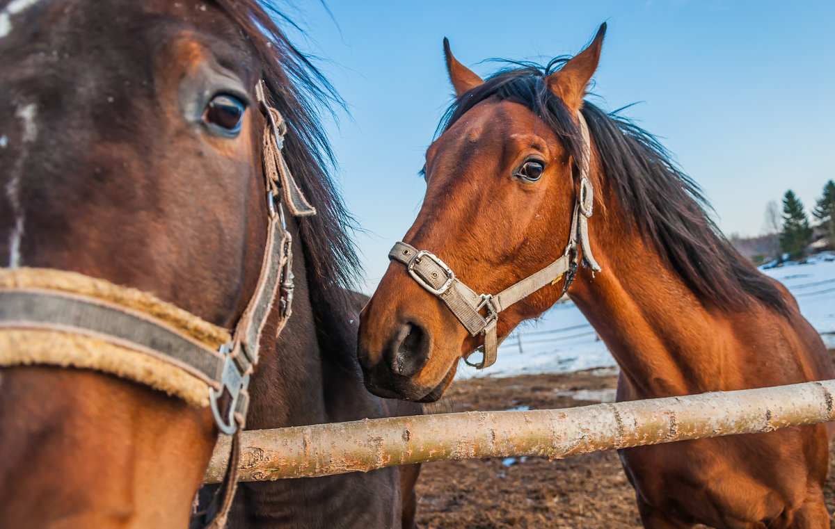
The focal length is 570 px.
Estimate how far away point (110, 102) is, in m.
0.428
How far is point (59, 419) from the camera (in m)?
0.367
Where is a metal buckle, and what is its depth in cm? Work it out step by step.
Position in the image: (230, 386)
Endpoints: (225, 433), (231, 345)
Span in pixels = √((231 − 225)² + (433 − 345)²) = 88 px
True span ≈ 7.0 cm
Depth = focal length × true span ÷ span in pixels = 570 × 7.0 ÷ 88 = 45.3 cm
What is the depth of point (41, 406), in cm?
36.5
